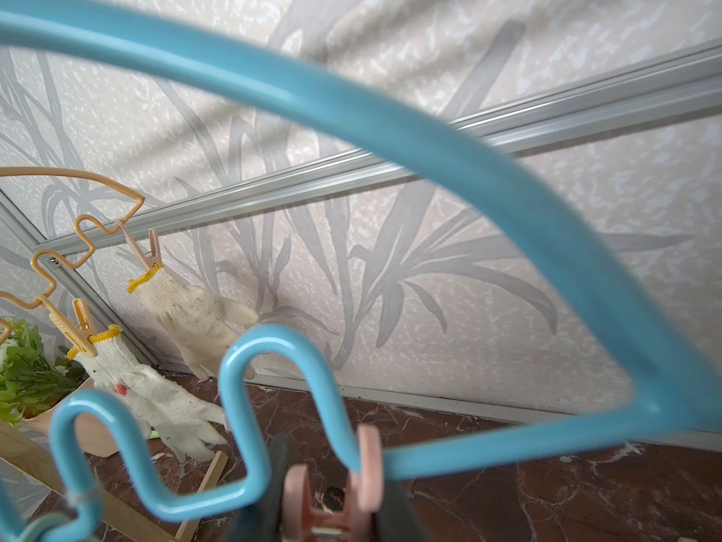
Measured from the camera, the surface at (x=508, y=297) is 39 cm away.
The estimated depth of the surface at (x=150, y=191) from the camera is 45 cm.
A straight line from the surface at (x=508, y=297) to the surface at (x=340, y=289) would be 22 cm long.
